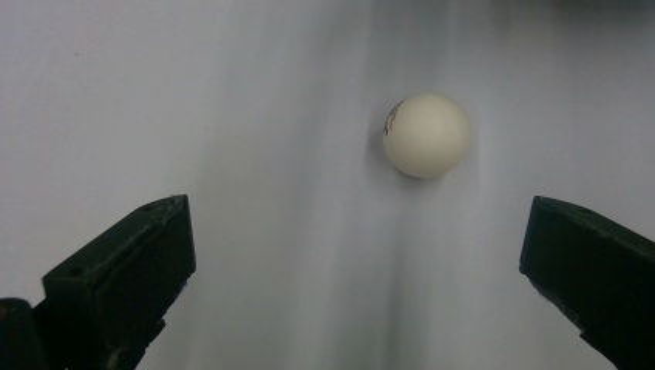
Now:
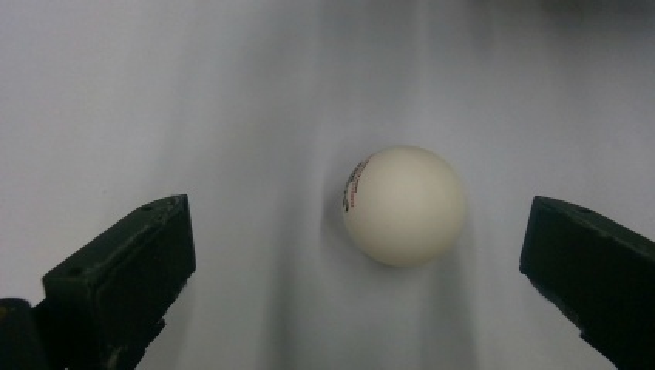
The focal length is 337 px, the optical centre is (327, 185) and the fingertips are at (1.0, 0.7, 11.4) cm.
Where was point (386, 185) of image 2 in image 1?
[416, 118]
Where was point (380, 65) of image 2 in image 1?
[418, 42]
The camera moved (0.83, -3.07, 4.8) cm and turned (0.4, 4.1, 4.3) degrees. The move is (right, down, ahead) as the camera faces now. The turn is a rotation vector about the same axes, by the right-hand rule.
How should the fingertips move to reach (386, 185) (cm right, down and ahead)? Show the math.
Match in image 1: (416, 118)
Lens distortion: small
With the camera's turn undone = (416, 118) rotated by (-0.4, -4.1, -4.3) degrees = (385, 116)
Disparity in y = 116 − 185 = -69 px
Pixels from centre = 116 − 185 = -69 px
Depth = (focal length × move down − pixels from centre × move ahead) ÷ disparity = (337 × (-3.07) − (-69) × 4.8) ÷ (-69) = (-1034.59 − (-331.2)) ÷ (-69) = -703.39 ÷ (-69) = 10.2 cm
Right of the camera = (x − centre x) × depth ÷ focal length = (386 − 327) × 10.2 ÷ 337 = 1.8 cm
Down from the camera = (y − centre y) × depth ÷ focal length = (185 − 185) × 10.2 ÷ 337 = 0.0 cm
Offset = (right, down, depth) − fingertips = (1.8, 0.0, 10.2) − (1.0, 0.7, 11.4) = (0.8, -0.7, -1.2) cm
Would closing now pinch that exact spot? maybe
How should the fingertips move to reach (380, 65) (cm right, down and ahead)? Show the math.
Match in image 1: (418, 42)
Lens distortion: small
With the camera's turn undone = (418, 42) rotated by (-0.4, -4.1, -4.3) degrees = (382, 42)
Disparity in y = 42 − 65 = -23 px
Pixels from centre = 42 − 185 = -143 px
Depth = (focal length × move down − pixels from centre × move ahead) ÷ disparity = (337 × (-3.07) − (-143) × 4.8) ÷ (-23) = (-1034.59 − (-686.4)) ÷ (-23) = -348.19 ÷ (-23) = 15.1 cm
Right of the camera = (x − centre x) × depth ÷ focal length = (380 − 327) × 15.1 ÷ 337 = 2.4 cm
Down from the camera = (y − centre y) × depth ÷ focal length = (65 − 185) × 15.1 ÷ 337 = -5.4 cm
Offset = (right, down, depth) − fingertips = (2.4, -5.4, 15.1) − (1.0, 0.7, 11.4) = (1.4, -6.1, 3.7) cm
Would closing now pinch that exact spot? no
